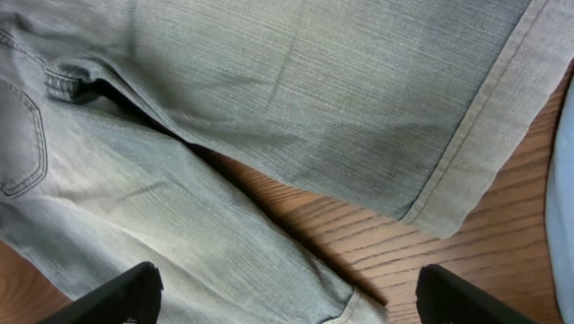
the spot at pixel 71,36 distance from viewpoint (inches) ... 10.4
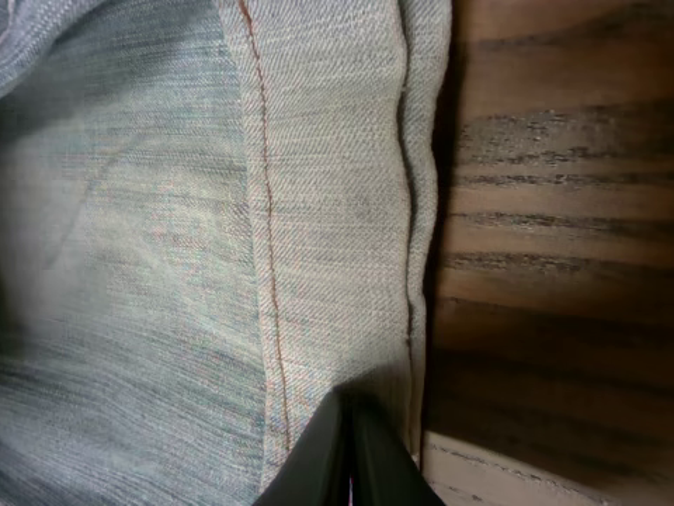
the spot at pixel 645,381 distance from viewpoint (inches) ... 2.8
